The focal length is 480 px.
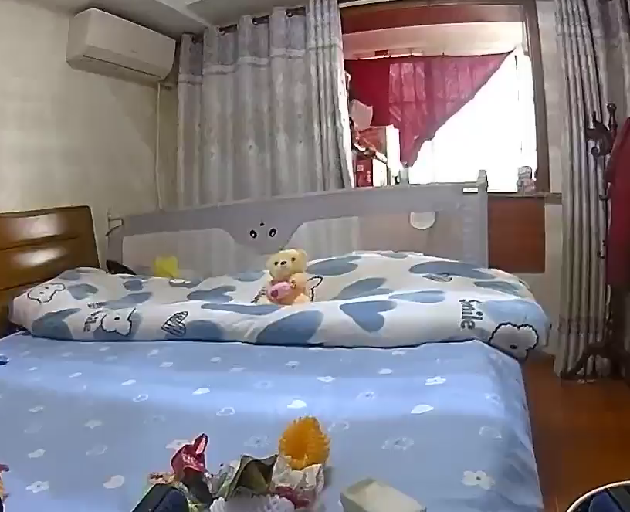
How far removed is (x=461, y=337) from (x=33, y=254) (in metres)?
1.895

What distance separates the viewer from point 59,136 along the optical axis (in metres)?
2.181

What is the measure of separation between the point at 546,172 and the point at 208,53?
2136 mm

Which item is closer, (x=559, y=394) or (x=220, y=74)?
(x=559, y=394)

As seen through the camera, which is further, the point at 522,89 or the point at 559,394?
the point at 522,89

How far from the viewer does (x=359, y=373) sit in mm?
984

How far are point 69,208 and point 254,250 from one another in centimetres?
104.1

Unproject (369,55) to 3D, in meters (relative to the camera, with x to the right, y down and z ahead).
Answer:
(0.359, -1.540, 3.394)

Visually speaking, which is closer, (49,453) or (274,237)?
(49,453)

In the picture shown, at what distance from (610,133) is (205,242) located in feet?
6.506

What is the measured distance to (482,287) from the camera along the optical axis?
1.317 metres

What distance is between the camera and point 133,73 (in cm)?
265.5

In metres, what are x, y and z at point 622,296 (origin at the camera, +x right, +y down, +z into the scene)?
(1.546, 0.149, 2.048)

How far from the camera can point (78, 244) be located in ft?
7.329

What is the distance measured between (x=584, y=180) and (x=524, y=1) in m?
1.137

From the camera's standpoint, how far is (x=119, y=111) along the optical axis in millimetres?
2598

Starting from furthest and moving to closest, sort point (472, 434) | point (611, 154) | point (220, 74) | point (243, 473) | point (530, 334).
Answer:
point (220, 74) > point (611, 154) > point (530, 334) > point (472, 434) > point (243, 473)

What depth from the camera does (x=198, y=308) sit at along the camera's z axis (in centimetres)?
148.4

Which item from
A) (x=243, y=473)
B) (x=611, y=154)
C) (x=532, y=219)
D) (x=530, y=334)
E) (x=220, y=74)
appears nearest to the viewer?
(x=243, y=473)

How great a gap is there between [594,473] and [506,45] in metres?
2.832

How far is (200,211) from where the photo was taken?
2164 millimetres

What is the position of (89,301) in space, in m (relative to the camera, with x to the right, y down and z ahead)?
(-0.920, 0.144, 1.782)

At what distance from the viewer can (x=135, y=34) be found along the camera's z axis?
96.93 inches
